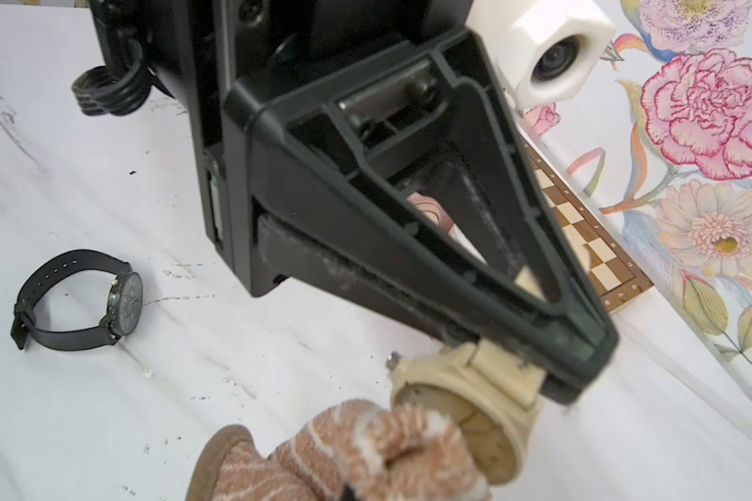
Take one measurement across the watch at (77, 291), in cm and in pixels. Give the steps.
Physical size ≈ 7.0 cm
Opposite edges: (75, 350), (79, 249)
Apparent size = √((79 − 75)² + (350 − 249)²) = 101 px
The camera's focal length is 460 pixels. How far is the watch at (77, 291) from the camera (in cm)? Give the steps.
Distance = focal length × physical size ÷ apparent size = 460 × 7.0 ÷ 101 = 31.9 cm
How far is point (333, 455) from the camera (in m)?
0.09
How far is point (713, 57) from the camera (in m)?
0.51
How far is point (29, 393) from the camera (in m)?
0.28
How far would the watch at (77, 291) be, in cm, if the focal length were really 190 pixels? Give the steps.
Distance = focal length × physical size ÷ apparent size = 190 × 7.0 ÷ 101 = 13.2 cm
